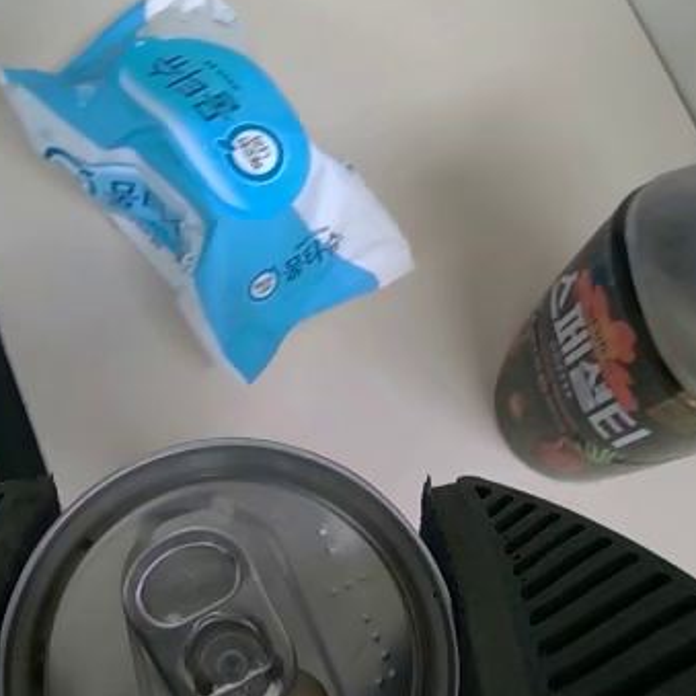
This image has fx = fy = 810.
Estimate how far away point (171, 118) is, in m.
0.248
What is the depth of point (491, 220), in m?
0.324
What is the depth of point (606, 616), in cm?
8.6
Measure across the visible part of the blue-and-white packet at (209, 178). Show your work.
Physical size ≈ 12.8 cm
Edges: (100, 36), (313, 313)
Size in the image = √((313 − 100)² + (313 − 36)²) = 349 px
